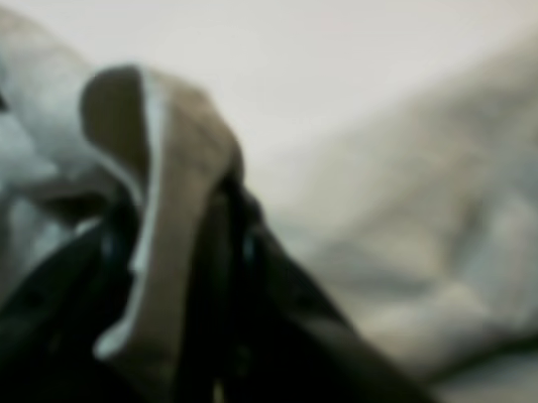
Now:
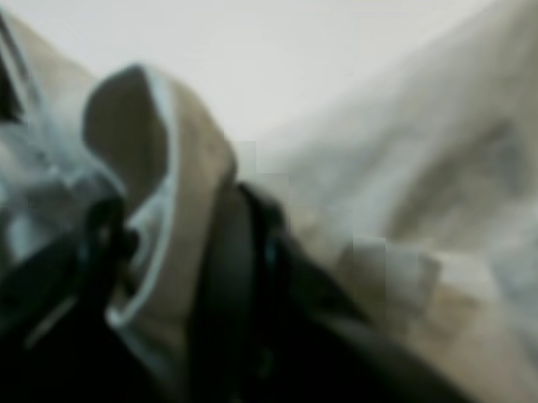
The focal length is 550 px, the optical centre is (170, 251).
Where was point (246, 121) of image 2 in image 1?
[376, 53]
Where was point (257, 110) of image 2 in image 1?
[383, 45]
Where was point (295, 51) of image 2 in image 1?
[406, 1]
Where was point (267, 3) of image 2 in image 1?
out of view
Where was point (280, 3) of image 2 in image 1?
out of view
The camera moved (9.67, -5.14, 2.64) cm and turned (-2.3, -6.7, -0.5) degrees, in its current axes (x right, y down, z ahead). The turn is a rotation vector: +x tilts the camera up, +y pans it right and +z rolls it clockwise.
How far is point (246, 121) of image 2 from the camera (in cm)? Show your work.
In image 1: (376, 53)
Lens distortion: small
Without the rotation = (376, 53) rotated by (2.3, 6.7, 0.5) degrees = (459, 18)
Shift in x = 459 − 246 = 213 px
Pixels from centre = 459 − 170 = 289 px
Depth = (focal length × move right − pixels from centre × move ahead) / shift = (550 × 9.67 − 289 × 2.64) / 213 = (5318.5 − 762.96) / 213 = 4555.54 / 213 = 21.4 cm
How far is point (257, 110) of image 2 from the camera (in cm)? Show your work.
In image 1: (383, 45)
Lens distortion: small
Without the rotation = (383, 45) rotated by (2.3, 6.7, 0.5) degrees = (467, 9)
Shift in x = 467 − 257 = 210 px
Pixels from centre = 467 − 170 = 297 px
Depth = (focal length × move right − pixels from centre × move ahead) / shift = (550 × 9.67 − 297 × 2.64) / 210 = (5318.5 − 784.08) / 210 = 4534.42 / 210 = 21.6 cm
